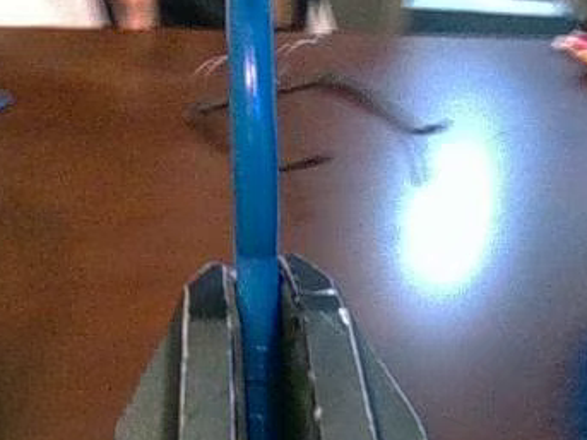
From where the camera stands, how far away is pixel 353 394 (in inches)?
3.09

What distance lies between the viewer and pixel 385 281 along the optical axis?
38.9 centimetres

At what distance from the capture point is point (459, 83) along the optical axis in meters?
0.608

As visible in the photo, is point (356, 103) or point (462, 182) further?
point (356, 103)

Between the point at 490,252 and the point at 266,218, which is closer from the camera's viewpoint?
the point at 266,218

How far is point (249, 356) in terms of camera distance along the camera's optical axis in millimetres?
93

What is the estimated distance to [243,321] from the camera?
93mm

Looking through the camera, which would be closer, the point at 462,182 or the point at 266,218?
the point at 266,218

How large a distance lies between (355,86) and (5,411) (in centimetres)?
39.8

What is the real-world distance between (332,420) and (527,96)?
560mm

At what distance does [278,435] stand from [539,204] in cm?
40.1

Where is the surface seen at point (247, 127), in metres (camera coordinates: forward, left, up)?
(0.095, 0.007, 0.012)

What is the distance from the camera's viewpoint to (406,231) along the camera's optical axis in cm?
43.0

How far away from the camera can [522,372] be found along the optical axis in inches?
13.26

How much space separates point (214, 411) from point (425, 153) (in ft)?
1.478

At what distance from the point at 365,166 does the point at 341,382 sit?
1.367ft

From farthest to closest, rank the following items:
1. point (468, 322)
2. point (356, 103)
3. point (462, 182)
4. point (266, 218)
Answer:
point (356, 103) → point (462, 182) → point (468, 322) → point (266, 218)

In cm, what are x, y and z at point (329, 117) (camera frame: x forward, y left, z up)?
(55.1, -2.6, 7.9)

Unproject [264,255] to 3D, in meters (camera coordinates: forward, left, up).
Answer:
(0.095, 0.004, -0.005)

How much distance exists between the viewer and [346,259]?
1.324ft

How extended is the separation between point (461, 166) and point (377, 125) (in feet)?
0.254

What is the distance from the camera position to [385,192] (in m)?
0.464

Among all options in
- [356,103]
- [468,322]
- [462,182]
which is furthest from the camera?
[356,103]
